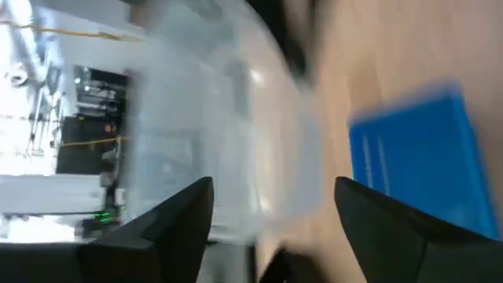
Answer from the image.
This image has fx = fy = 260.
- Measured only along the gripper's pointing direction, how far away from the fingertips is the blue basket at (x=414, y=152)? Reply in plain English.
- It's 17.6 centimeters.
- How far sideways must you move the gripper to be aligned with the blue basket? Reply in plain English.
- About 17.6 centimeters right.
